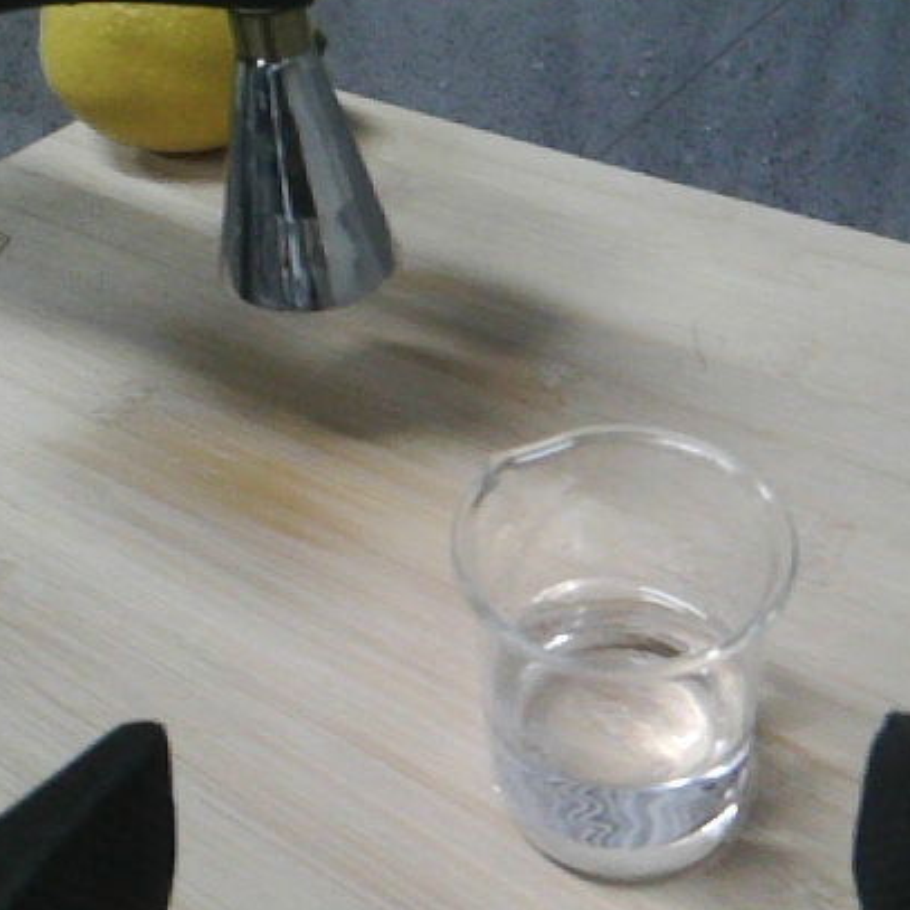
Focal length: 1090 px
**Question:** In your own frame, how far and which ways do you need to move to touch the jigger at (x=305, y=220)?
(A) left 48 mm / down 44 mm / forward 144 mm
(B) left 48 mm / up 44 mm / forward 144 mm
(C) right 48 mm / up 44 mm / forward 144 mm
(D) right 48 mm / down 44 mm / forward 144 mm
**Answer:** B

